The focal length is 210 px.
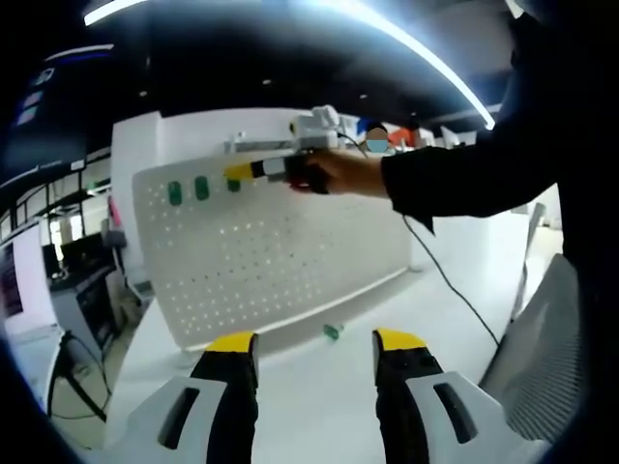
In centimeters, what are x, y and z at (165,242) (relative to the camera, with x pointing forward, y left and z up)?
(30.1, 26.2, -1.1)

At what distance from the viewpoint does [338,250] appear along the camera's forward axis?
48.3cm

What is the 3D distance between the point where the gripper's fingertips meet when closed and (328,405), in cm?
20.0

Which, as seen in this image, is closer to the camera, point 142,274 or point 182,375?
point 182,375

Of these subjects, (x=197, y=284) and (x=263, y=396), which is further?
(x=197, y=284)

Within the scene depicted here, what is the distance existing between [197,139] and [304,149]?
106.76 inches

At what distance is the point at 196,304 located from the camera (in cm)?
33.6

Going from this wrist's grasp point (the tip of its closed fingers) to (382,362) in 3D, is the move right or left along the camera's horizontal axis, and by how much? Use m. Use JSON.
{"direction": "right", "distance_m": 0.032}

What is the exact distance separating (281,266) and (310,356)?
188 millimetres

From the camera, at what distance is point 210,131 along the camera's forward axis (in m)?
2.29

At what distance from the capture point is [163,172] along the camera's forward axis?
284 mm

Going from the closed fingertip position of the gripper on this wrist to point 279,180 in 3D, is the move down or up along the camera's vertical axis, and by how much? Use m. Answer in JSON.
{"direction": "up", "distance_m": 0.142}

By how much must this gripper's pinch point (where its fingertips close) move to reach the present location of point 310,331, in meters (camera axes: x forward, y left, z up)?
(0.271, 0.000, -0.147)

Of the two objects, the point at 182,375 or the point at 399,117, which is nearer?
the point at 182,375

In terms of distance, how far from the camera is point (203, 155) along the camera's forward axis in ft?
7.52

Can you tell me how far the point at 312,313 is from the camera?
462 millimetres

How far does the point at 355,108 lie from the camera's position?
3.06 m

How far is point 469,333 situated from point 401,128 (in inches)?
186.86

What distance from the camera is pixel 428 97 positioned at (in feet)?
8.97

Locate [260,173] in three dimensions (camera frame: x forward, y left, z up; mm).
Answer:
(296, 78, 95)

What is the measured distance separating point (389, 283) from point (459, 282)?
21.3cm

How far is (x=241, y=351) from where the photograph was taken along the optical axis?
0.08 metres

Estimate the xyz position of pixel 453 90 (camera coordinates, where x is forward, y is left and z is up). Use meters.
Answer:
(2.430, -2.644, 2.737)

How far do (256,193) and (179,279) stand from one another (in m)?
0.22

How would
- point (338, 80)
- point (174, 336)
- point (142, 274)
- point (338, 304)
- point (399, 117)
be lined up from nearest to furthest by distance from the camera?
1. point (174, 336)
2. point (338, 304)
3. point (142, 274)
4. point (338, 80)
5. point (399, 117)

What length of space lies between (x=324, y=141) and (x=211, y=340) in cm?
43.7

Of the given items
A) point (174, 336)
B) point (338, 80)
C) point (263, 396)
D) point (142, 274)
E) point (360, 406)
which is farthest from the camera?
point (338, 80)
